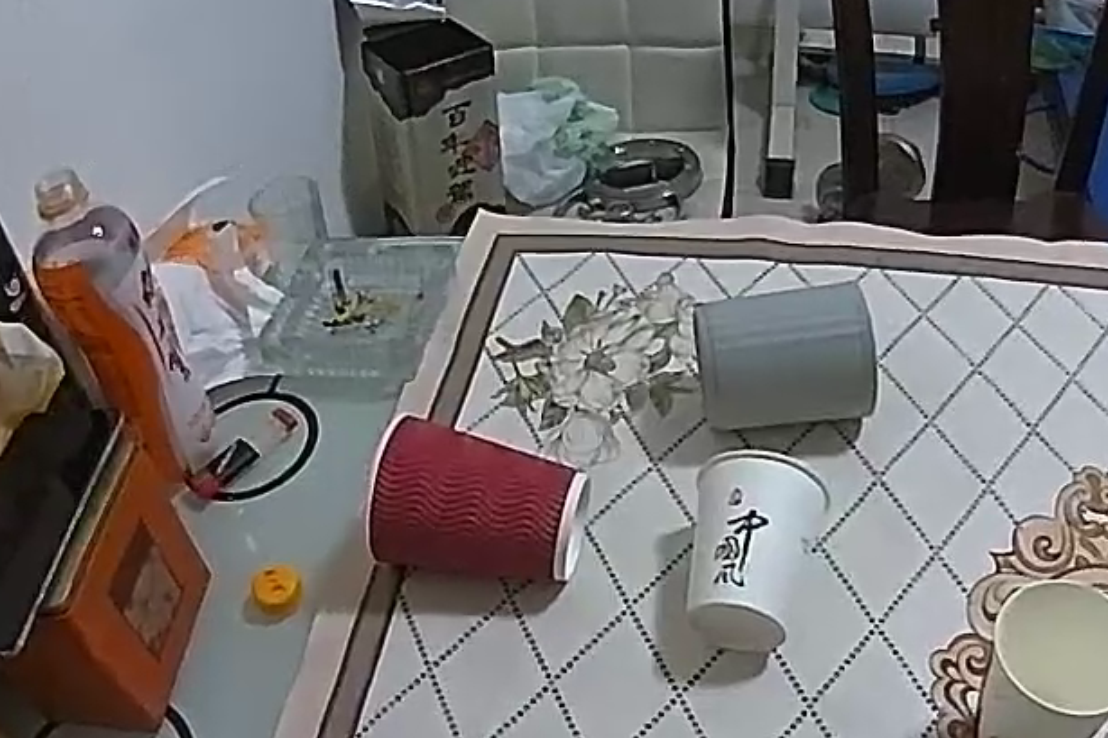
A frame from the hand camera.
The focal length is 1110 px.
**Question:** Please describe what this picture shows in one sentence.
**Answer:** The picture shows several cups on a table covered with a patterned cloth, alongside a bottle of orange liquid, a glass ashtray and other household items.

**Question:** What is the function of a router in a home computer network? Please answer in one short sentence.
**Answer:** A router directs data between the devices on a home network and the internet.

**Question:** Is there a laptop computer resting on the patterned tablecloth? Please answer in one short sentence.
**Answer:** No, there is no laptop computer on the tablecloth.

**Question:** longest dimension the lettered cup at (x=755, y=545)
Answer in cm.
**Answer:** about 10.5 centimeters

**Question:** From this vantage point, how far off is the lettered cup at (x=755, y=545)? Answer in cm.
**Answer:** about 55.4 centimeters

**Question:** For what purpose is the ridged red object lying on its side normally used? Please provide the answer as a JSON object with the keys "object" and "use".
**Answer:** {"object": "cup", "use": "holding beverages for drinking"}

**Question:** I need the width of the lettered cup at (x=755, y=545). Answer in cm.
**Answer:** about 6.0 centimeters

